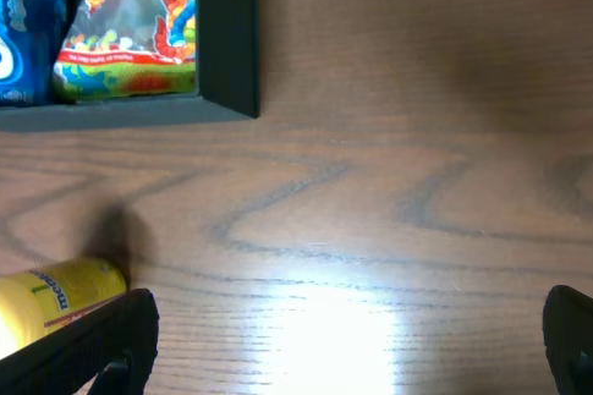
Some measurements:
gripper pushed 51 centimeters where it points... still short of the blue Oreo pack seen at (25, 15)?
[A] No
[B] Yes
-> [A] No
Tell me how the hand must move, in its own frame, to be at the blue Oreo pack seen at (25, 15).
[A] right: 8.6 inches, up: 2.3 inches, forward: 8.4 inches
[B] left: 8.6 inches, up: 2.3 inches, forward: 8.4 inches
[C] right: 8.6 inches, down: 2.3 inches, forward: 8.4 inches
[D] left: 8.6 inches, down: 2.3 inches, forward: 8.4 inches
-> [B] left: 8.6 inches, up: 2.3 inches, forward: 8.4 inches
